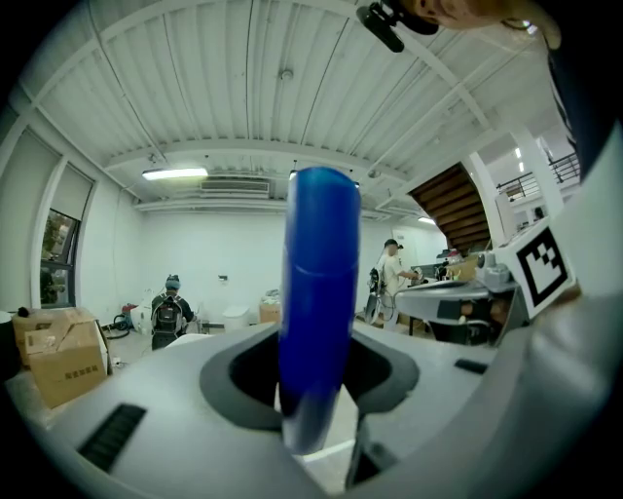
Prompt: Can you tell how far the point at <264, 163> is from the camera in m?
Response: Maybe 2.13 m.

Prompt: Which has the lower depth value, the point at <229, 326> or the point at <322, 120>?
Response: Closer: the point at <322, 120>

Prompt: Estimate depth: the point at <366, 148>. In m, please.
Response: Its depth is about 1.88 m.

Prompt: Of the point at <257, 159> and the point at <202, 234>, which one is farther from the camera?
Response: The point at <202, 234> is more distant.

